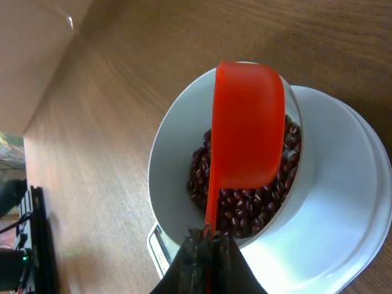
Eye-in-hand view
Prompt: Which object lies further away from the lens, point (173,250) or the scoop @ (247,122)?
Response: Point (173,250)

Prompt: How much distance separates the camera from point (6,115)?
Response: 85.3 cm

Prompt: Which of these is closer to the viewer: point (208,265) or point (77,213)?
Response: Point (208,265)

